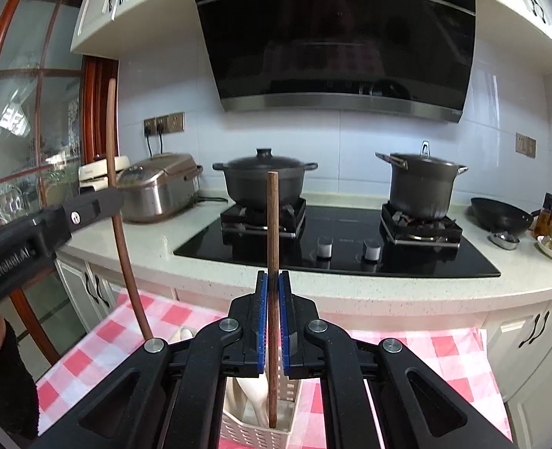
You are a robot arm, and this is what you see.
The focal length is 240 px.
Check: the spot at (246,74) nearer than 330 mm to camera? Yes or no?
Answer:
No
What is the depth value of the spot at (109,347)? Measure in mm. Answer in a sentence.
Answer:
I'd say 342 mm.
Is the spot at (392,215) nearer than 1000 mm to the camera or not? Yes or no?
Answer:
Yes
How far away from the viewer does the spot at (129,315) sit? Measure in mm. Tell me briefly.
Answer:
Estimated at 441 mm.
Say the depth of the spot at (158,167). Measure in mm. Answer in a sentence.
Answer:
It's roughly 703 mm from the lens.
Please estimate how far the spot at (461,306) lies from the spot at (158,167). Measure in mm. Tell me briefly.
Answer:
Around 897 mm, point to point.
what depth is the spot at (461,306) at
Measure in mm. Answer in a sentence.
Answer:
It's about 333 mm away.
